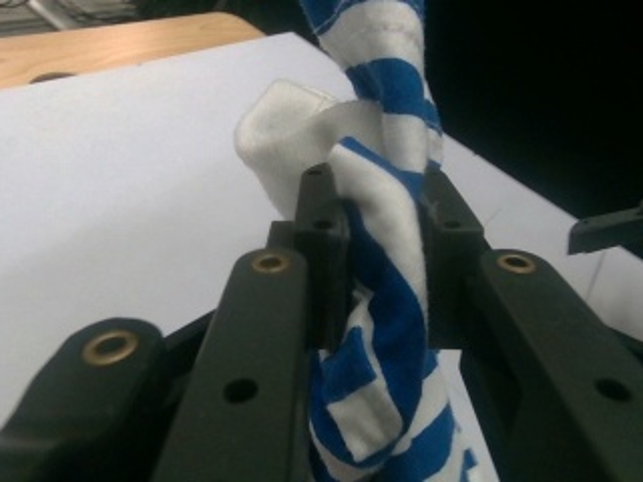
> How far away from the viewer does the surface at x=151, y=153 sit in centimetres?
Around 29.8 centimetres.
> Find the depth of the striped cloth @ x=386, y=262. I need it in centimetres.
Around 8.6 centimetres.
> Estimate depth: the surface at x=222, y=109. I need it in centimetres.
Around 35.5 centimetres.
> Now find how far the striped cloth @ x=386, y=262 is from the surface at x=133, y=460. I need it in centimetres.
Around 5.3 centimetres.
